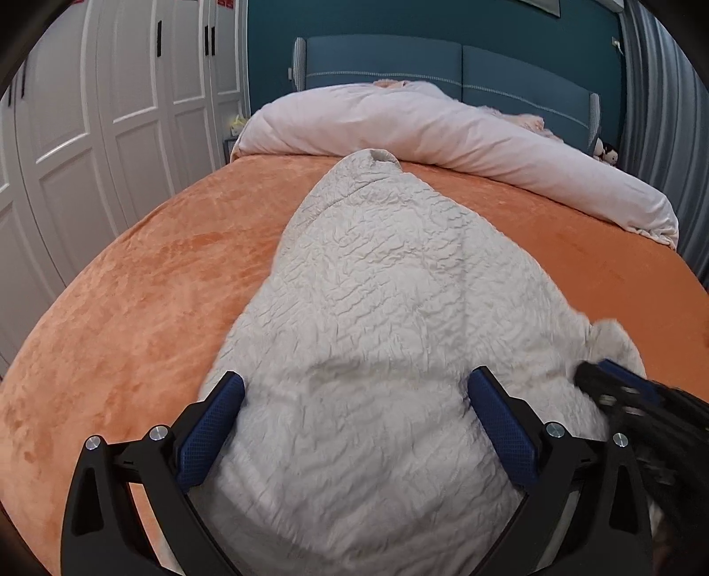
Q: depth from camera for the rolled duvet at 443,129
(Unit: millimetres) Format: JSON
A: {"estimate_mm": 576}
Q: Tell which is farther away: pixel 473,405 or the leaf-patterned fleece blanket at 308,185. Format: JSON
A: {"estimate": null}
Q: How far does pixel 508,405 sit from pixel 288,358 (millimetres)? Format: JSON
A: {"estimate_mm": 91}
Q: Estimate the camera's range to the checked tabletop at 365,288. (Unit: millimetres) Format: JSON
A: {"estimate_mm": null}
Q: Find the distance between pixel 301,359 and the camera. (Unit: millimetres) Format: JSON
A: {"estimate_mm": 114}
